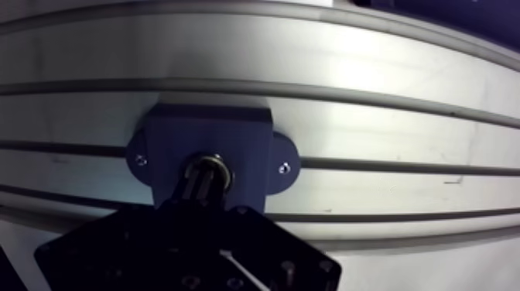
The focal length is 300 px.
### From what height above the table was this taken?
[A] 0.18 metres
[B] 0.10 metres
[A]

